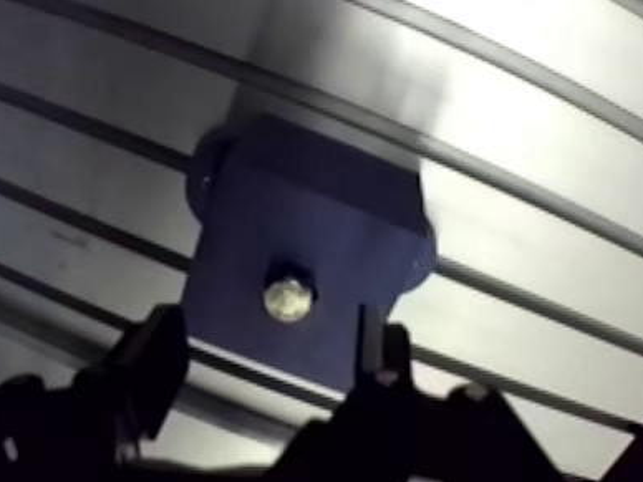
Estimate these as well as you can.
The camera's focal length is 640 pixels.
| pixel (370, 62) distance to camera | 10.3 inches |
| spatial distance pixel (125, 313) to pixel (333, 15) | 7.3 inches |
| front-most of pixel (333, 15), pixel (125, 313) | pixel (333, 15) |
